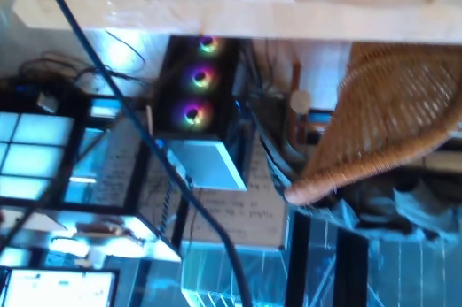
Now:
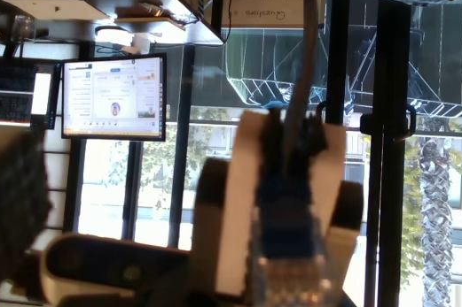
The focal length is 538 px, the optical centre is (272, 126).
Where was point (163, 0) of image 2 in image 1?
[125, 220]
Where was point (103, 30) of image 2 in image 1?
[59, 239]
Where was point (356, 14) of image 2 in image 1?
[317, 233]
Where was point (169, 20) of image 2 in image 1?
[129, 237]
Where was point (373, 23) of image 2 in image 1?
[333, 244]
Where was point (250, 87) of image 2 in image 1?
[205, 301]
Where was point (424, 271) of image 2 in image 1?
out of view
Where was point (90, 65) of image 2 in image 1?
[38, 274]
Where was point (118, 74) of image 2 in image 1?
[66, 287]
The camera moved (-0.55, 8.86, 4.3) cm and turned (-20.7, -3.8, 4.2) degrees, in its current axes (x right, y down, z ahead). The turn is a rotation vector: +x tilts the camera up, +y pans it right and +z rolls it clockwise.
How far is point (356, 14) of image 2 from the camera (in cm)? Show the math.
In image 1: (317, 233)
Lens distortion: small
Without the rotation = (317, 233) rotated by (20.7, 3.8, -4.2) degrees = (354, 32)
Parallax in y = 32 − 14 = 18 px
Pixels from centre = 32 − 126 = -94 px
Depth = (focal length × move down − pixels from centre × move ahead) ÷ parallax = (538 × 8.86 − (-94) × 4.3) ÷ 18 = (4766.68 − (-404.2)) ÷ 18 = 5170.88 ÷ 18 = 287.3 cm
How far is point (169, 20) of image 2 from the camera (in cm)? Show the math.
In image 1: (129, 237)
Lens distortion: small
Without the rotation = (129, 237) rotated by (20.7, 3.8, -4.2) degrees = (169, 49)
Parallax in y = 49 − 20 = 29 px
Pixels from centre = 49 − 126 = -77 px
Depth = (focal length × move down − pixels from centre × move ahead) ÷ parallax = (538 × 8.86 − (-77) × 4.3) ÷ 29 = (4766.68 − (-331.1)) ÷ 29 = 5097.78 ÷ 29 = 175.8 cm
